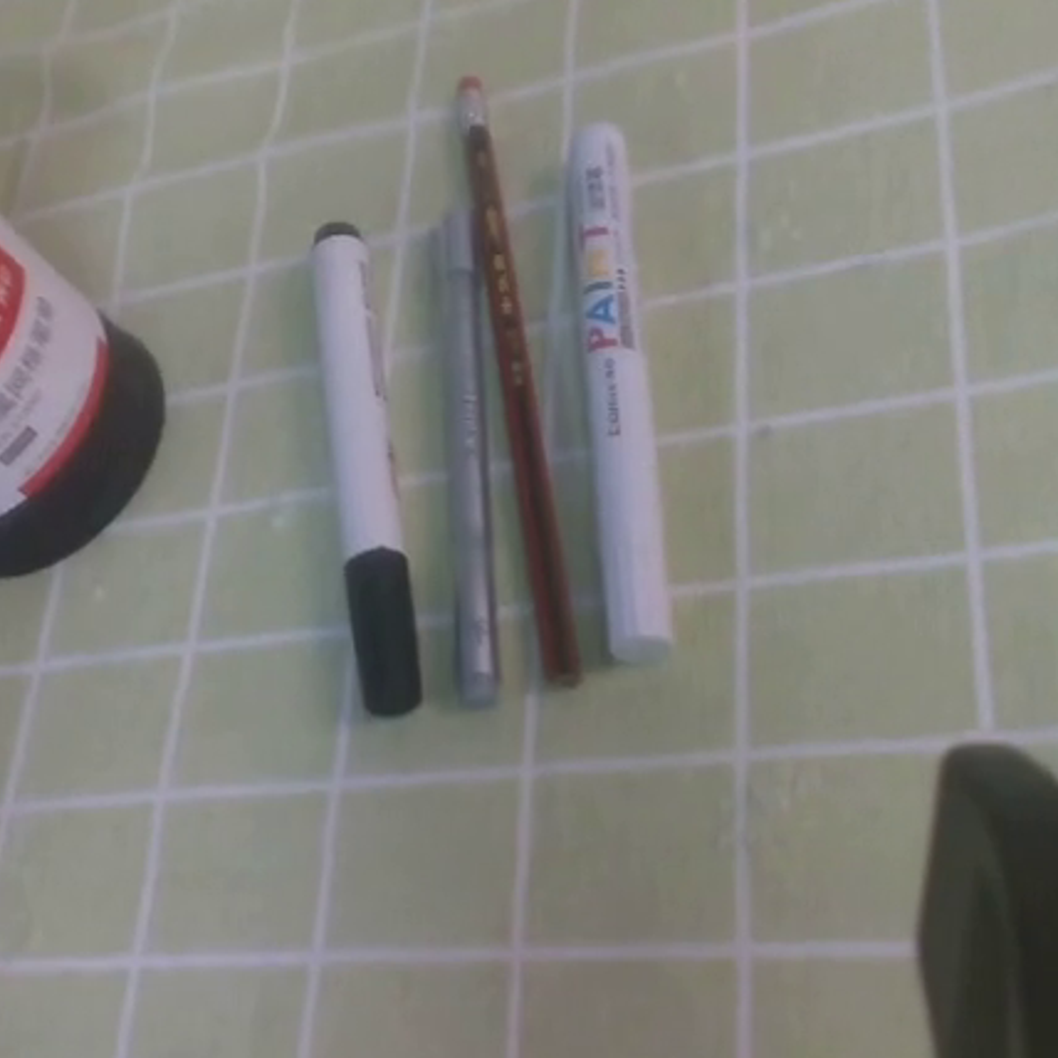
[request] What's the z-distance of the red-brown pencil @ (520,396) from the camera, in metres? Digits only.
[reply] 0.37
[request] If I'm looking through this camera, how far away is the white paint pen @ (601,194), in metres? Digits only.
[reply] 0.37
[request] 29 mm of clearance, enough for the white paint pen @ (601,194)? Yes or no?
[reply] Yes.
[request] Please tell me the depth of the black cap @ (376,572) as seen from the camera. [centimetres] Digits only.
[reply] 35
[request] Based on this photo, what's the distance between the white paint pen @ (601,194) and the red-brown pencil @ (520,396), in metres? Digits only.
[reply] 0.06
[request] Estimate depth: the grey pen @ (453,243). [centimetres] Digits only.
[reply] 40
